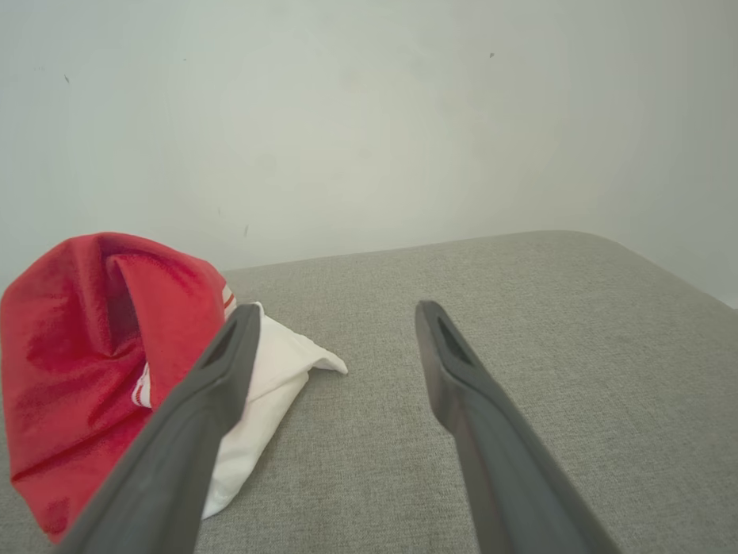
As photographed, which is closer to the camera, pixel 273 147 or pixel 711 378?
pixel 711 378

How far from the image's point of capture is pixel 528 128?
589mm

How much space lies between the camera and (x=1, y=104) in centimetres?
51.5

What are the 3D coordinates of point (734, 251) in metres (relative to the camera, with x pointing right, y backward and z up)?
(0.652, -0.695, 0.046)

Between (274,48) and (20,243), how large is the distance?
0.501 metres

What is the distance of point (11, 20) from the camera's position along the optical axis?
18.89 inches

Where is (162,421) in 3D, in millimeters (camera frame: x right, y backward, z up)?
(-39, -69, -27)

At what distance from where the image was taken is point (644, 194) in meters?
0.642

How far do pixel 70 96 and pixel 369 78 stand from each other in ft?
1.354

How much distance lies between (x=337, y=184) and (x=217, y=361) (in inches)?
21.20

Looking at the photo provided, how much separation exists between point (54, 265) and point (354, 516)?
0.194 meters

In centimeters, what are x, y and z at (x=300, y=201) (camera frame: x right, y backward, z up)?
(-10.6, -60.6, 11.7)

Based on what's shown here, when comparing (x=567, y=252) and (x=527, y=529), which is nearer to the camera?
(x=527, y=529)

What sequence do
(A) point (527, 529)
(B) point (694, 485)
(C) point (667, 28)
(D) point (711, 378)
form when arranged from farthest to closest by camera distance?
1. (C) point (667, 28)
2. (D) point (711, 378)
3. (B) point (694, 485)
4. (A) point (527, 529)

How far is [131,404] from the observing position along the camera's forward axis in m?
0.197

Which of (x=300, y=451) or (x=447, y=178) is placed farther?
(x=447, y=178)

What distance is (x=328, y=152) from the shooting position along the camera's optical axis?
58.2 centimetres

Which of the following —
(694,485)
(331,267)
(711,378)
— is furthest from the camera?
(331,267)

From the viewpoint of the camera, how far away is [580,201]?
64.0 cm

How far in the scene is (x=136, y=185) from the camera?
573 mm

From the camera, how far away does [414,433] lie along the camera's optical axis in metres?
0.220

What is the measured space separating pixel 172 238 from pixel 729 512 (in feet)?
2.206

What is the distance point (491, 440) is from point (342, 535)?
145 millimetres
